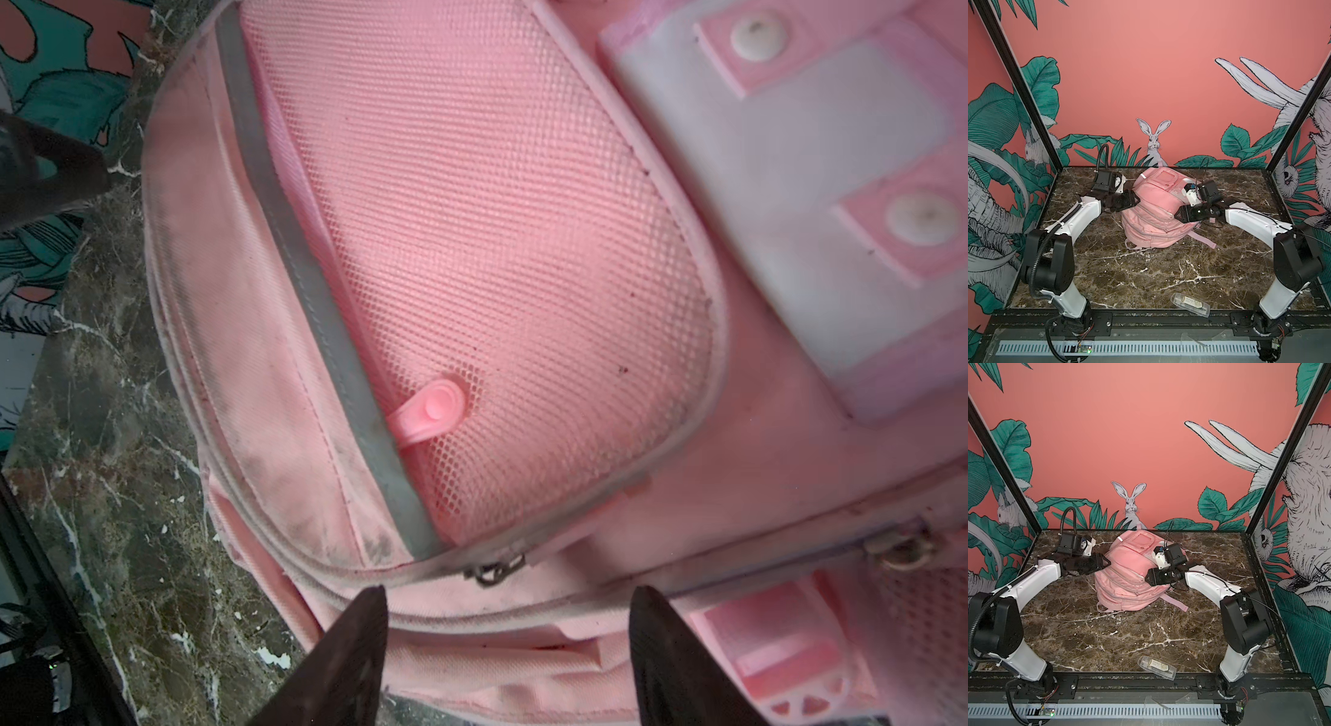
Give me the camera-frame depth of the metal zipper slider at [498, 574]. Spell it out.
four inches
